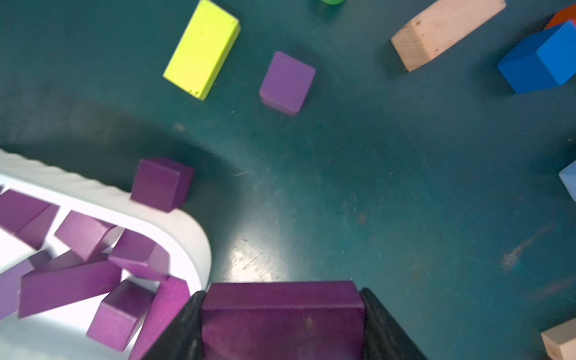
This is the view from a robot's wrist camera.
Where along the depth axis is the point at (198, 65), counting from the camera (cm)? I'd say 16.4 cm.
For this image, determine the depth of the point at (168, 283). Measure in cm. That's 18.4 cm.
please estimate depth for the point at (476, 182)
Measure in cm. 20.5 cm.
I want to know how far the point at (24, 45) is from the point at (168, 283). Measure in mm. About 205 mm apart.
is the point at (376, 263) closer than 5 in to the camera No.
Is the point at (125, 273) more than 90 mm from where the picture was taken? Yes.
